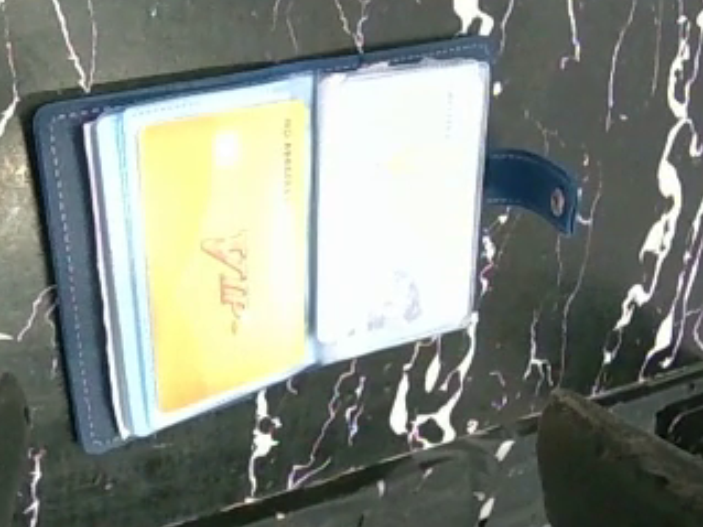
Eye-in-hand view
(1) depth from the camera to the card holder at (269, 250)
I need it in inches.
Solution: ~10.1 in
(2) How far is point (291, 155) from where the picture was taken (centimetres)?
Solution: ~25.1 cm
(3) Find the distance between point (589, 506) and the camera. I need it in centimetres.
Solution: ~12.6 cm
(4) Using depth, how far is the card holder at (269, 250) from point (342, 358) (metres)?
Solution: ~0.054 m
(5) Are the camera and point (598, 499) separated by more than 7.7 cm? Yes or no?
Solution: yes
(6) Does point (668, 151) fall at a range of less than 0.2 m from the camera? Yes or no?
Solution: no
